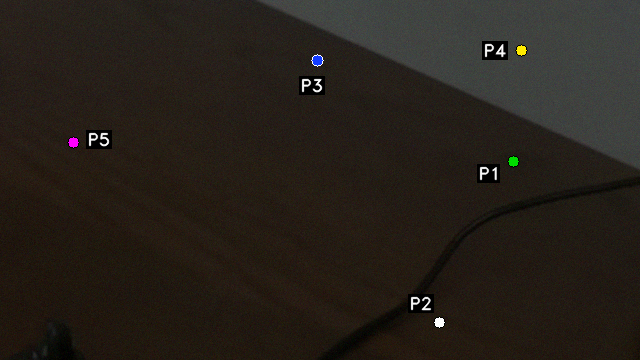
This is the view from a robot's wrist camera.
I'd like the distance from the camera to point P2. 35.4cm
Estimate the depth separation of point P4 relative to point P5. 18.3cm
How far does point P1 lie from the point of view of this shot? 52.2cm
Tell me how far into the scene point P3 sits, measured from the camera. 57.6cm
